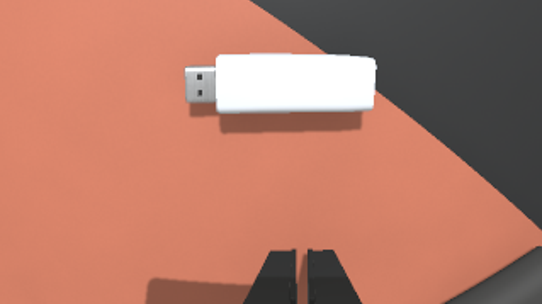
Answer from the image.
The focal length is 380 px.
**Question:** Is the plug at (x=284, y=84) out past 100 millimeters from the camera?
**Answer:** no

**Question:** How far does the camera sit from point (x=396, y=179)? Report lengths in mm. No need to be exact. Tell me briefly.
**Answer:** It's roughly 98 millimeters from the lens.

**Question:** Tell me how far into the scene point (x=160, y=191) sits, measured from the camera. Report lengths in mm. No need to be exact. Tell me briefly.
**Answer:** Somewhere near 94 millimeters.

